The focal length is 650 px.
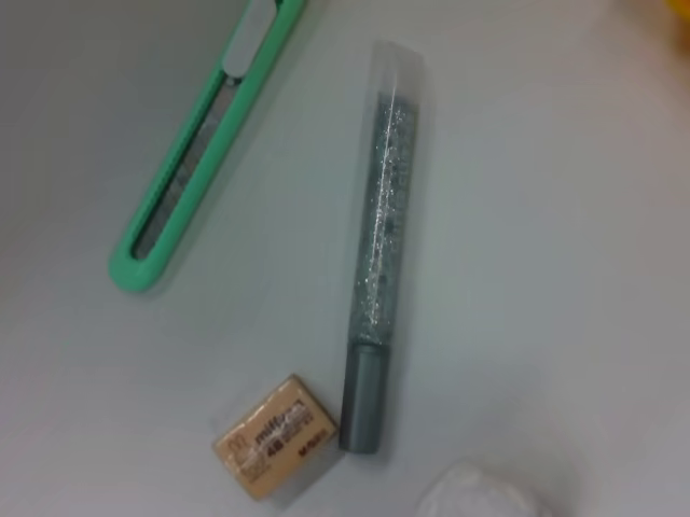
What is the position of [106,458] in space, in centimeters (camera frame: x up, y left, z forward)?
(-6.2, 7.7, 20.5)

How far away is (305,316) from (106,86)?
4.09 inches

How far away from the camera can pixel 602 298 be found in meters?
0.209

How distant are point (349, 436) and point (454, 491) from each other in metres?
0.034

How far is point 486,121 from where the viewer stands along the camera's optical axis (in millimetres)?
220

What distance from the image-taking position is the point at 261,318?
21.1 cm

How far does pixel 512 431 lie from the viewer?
0.204 m

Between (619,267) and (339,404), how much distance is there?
9.9 cm

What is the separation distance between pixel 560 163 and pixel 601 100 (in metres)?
0.026

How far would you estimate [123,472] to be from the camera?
20.5cm

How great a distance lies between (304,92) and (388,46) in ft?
0.108

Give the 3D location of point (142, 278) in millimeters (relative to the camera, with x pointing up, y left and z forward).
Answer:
(-6, 67, 210)

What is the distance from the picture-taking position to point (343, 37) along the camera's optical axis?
225mm

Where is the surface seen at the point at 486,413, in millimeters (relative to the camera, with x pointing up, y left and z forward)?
(-48, -42, 205)

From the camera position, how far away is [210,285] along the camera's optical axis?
0.212m

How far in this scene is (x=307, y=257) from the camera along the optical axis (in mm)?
213

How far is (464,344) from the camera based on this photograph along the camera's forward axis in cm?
20.7

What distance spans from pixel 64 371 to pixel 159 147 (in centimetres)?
7.9
